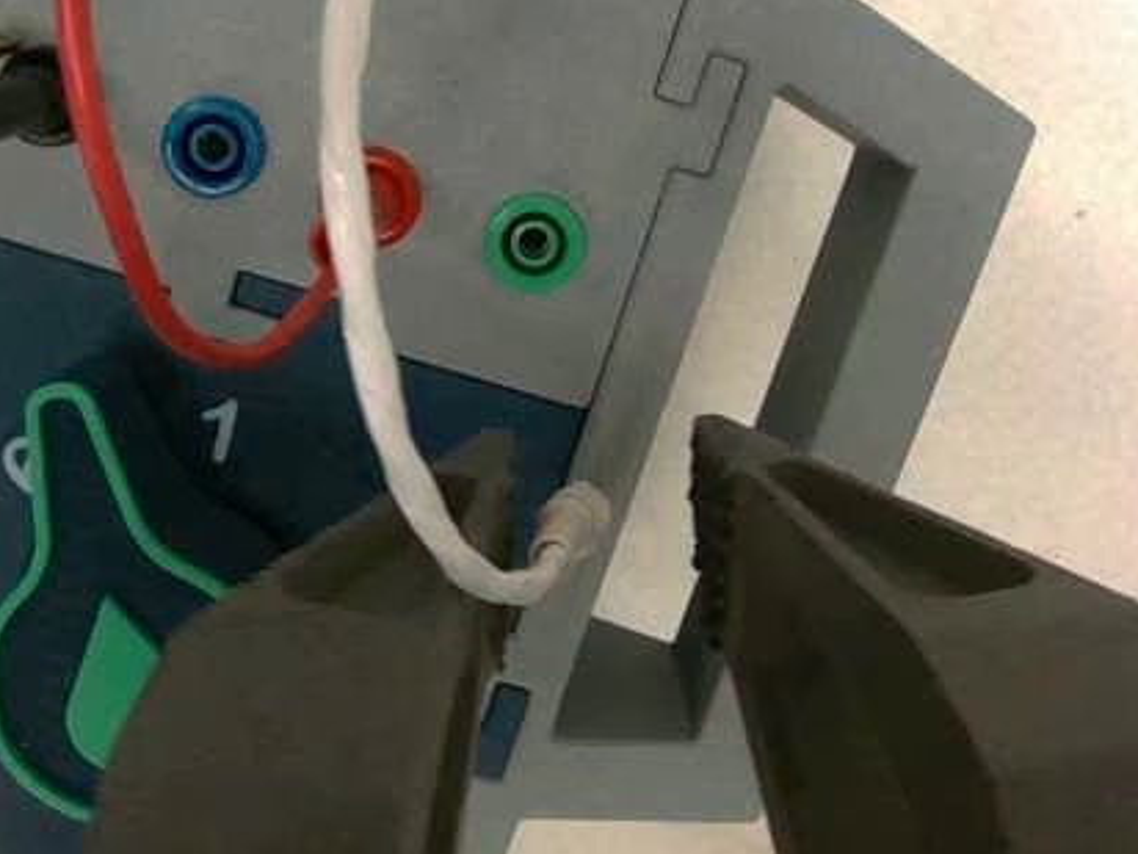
**Question:** Can the hand, opened 1 inch, get around the free green socket?
**Answer:** Yes.

